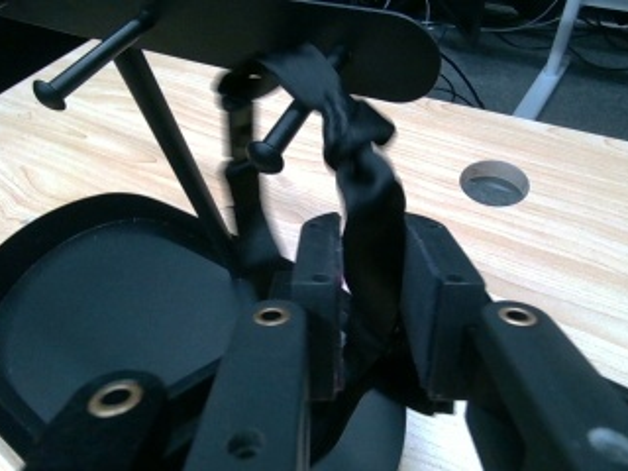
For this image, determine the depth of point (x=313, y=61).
93 mm
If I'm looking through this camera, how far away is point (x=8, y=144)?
441 mm
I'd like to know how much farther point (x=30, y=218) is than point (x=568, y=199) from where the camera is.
71 mm
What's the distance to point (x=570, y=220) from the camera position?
280 mm
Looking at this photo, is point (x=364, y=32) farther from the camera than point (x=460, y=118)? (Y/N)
N
